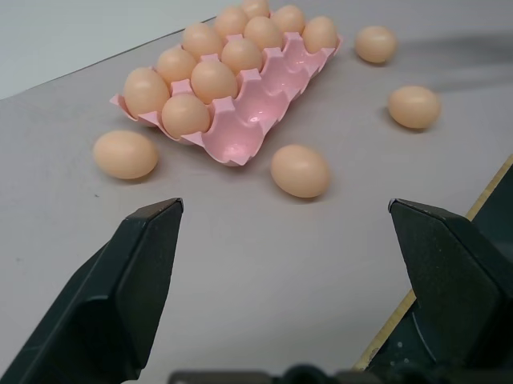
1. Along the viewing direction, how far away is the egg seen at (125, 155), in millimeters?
231 millimeters.
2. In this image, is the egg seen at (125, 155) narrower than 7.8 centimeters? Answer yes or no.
Yes.
